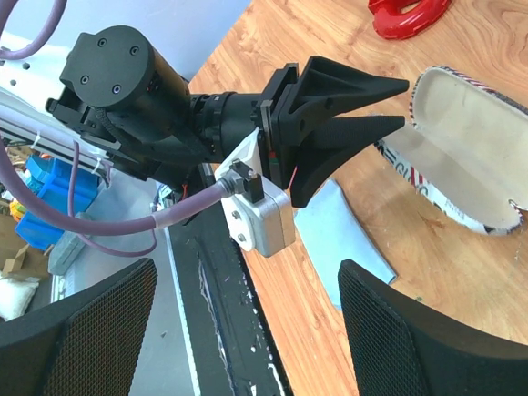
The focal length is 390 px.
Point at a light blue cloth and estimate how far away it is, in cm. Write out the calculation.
Location: (336, 240)
Edge pixels: (312, 261), (361, 229)
Size in pixels = √((361 − 312)² + (261 − 229)²) = 59 px
Actual size ≈ 6.4 cm
Distance from the camera = focal length × actual size / size in pixels = 390 × 6.4 / 59 = 42.3 cm
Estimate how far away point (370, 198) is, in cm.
39.8
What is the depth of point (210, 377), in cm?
46.9
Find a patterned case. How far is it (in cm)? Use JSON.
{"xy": [470, 81], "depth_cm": 30.7}
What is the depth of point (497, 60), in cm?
35.0
